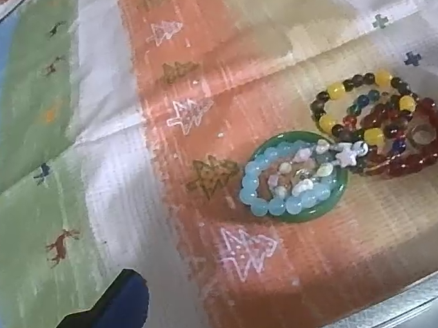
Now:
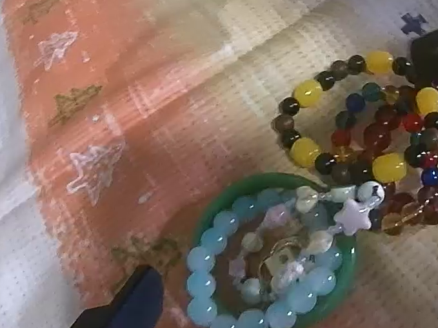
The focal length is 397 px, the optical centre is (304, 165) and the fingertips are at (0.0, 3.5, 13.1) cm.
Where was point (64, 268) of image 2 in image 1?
[155, 170]
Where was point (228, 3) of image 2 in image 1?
[294, 27]
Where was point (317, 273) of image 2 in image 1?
[320, 187]
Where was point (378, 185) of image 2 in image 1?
[365, 143]
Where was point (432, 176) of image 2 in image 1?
[399, 145]
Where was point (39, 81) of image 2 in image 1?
[150, 52]
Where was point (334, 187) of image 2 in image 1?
[339, 142]
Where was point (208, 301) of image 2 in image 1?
[252, 191]
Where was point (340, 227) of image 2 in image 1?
[338, 162]
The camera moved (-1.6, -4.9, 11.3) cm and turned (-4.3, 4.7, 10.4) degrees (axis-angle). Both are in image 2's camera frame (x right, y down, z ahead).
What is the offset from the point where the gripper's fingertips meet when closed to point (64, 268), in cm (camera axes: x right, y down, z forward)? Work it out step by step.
Same point in image 1: (155, 170)
Lens distortion: too large to triangulate
Depth ≈ 17.1 cm
Right of the camera ≈ -12.3 cm
Down from the camera ≈ 5.2 cm
From the fingertips = (right, down, depth) - fingertips = (-12.3, 5.2, 17.1) - (0.0, 3.5, 13.1) = (-12.3, 1.7, 4.0) cm
Between the fingers? no
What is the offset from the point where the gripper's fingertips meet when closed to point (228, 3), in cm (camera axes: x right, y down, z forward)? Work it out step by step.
Same point in image 1: (294, 27)
Lens distortion: too large to triangulate
Depth ≈ 23.6 cm
Right of the camera ≈ -4.9 cm
Down from the camera ≈ -10.4 cm
From the fingertips = (right, down, depth) - fingertips = (-4.9, -10.4, 23.6) - (0.0, 3.5, 13.1) = (-4.9, -13.9, 10.5) cm
Between the fingers? no
